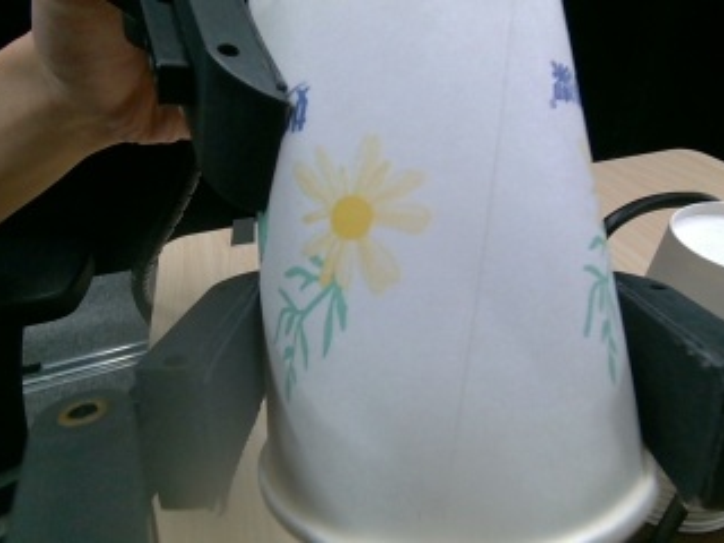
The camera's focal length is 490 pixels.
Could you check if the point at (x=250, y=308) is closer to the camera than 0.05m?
No
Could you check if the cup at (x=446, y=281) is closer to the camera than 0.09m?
Yes
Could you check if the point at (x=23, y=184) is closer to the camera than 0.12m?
No
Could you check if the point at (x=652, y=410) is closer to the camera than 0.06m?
No
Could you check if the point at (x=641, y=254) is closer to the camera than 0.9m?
Yes
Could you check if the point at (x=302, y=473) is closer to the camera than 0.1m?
Yes
